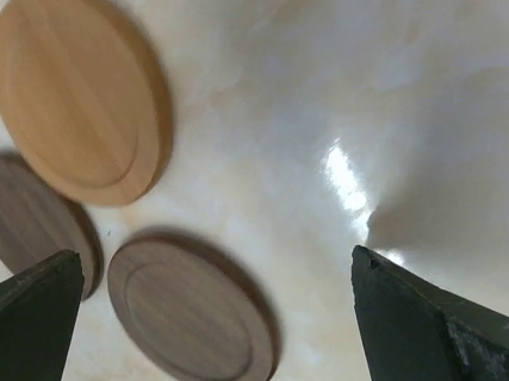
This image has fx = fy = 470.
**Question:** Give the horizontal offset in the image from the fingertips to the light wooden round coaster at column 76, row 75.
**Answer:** Approximately 2.0 inches left.

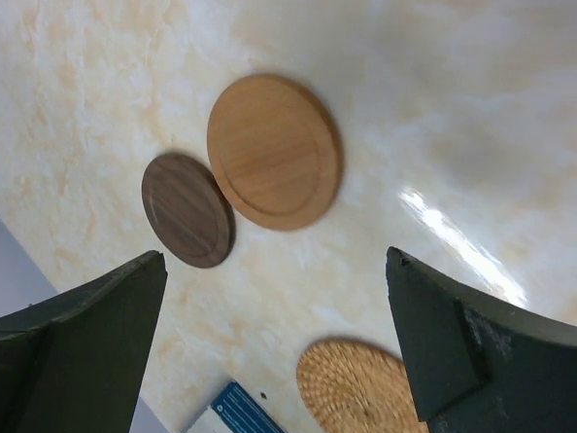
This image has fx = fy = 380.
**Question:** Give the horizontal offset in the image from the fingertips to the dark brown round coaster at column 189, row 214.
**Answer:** Approximately 2.4 inches left.

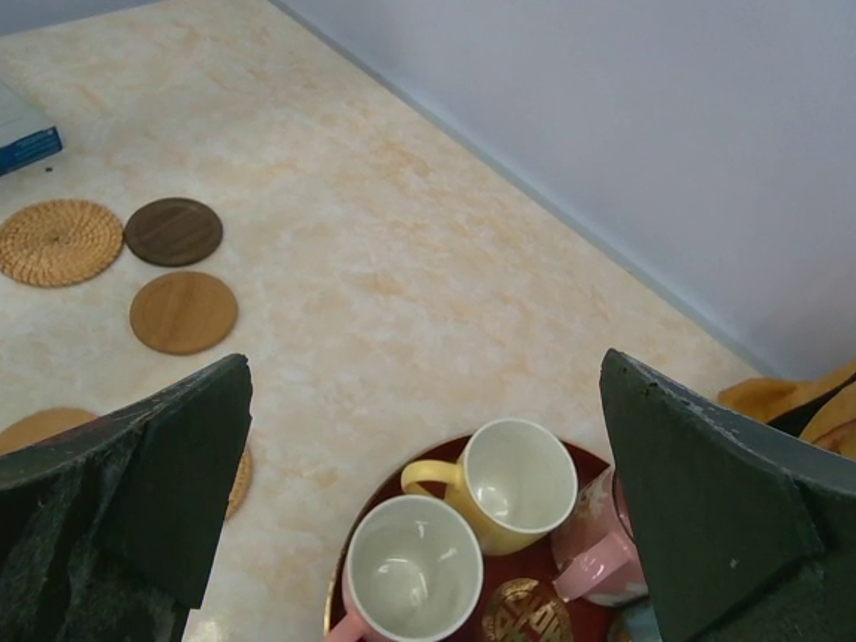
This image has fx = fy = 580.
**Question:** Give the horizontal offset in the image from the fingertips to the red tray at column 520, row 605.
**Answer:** Approximately 2.5 inches right.

